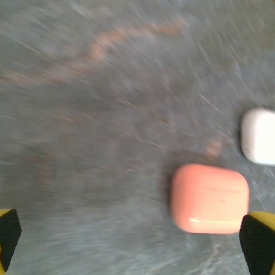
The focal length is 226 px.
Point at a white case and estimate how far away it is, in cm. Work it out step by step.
Location: (271, 137)
Opposite edges: (269, 166), (273, 111)
Span in the image = √((273 - 269)² + (166 - 111)²) = 55 px
Physical span ≈ 4.5 cm
Depth = focal length × physical span / span in the image = 226 × 4.5 / 55 = 18.5 cm
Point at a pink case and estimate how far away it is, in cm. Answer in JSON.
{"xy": [210, 197], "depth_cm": 14.6}
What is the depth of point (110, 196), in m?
0.14
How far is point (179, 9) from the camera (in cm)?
17.9
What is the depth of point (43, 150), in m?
0.13
